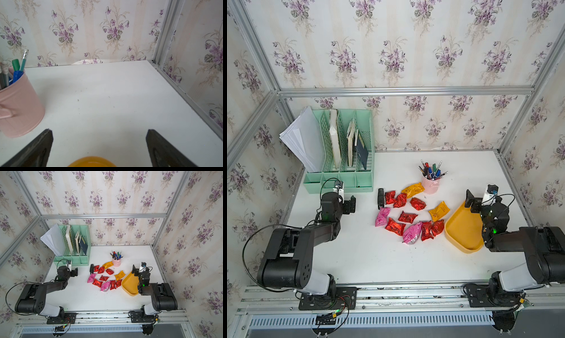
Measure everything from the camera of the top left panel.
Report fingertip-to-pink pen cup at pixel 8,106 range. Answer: 7 inches
